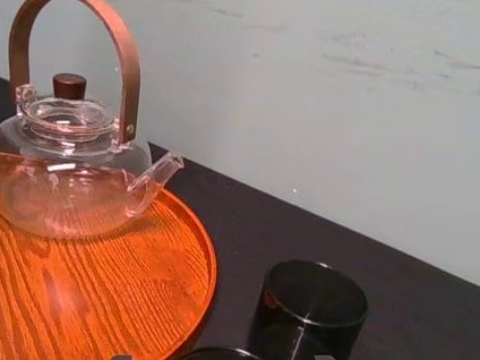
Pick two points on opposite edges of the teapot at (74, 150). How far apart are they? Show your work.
True span ≈ 18.6 cm
Edge pixels: (17, 12), (108, 232)
Apparent span = sqrt((108 - 17)^2 + (232 - 12)^2) = 238 px
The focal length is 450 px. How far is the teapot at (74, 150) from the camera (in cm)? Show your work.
Distance = focal length * true span / apparent span = 450 * 18.6 / 238 = 35.2 cm
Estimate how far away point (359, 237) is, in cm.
46.4
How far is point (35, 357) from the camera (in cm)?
26.5
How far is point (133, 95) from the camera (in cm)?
33.5
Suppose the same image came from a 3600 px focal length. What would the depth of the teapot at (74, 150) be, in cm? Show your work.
Distance = focal length * true span / apparent span = 3600 * 18.6 / 238 = 281.3 cm
